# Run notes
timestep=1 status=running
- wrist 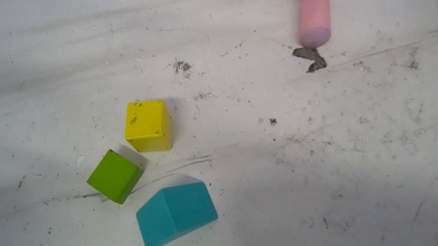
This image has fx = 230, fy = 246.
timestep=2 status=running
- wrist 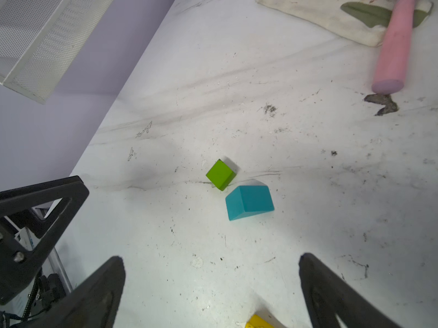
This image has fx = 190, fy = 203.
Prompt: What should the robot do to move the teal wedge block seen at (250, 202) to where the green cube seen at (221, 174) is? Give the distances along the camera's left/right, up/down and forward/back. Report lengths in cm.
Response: left 3.0 centimetres, then up 2.6 centimetres, then forward 4.0 centimetres

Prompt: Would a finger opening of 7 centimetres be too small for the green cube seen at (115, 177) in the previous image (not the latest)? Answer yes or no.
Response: no

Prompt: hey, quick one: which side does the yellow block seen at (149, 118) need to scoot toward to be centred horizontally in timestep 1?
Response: right

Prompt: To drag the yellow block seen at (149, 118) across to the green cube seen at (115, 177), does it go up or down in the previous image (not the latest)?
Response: down

